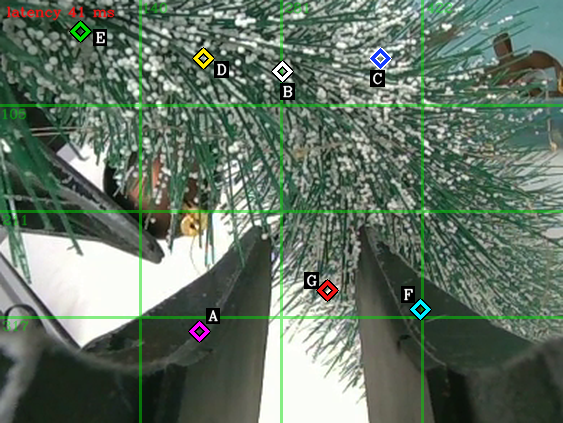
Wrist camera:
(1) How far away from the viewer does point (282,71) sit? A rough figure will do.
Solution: 116mm.
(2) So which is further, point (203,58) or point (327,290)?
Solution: Point (327,290).
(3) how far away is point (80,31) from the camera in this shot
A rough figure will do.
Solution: 98mm.
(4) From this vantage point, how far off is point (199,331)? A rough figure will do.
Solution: 83mm.
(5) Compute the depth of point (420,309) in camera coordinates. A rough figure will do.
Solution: 89mm.
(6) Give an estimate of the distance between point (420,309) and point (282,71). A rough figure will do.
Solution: 56mm.
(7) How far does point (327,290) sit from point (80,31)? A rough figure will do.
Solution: 111mm.
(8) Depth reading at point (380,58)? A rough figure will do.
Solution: 129mm.
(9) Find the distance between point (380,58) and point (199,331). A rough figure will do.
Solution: 78mm.
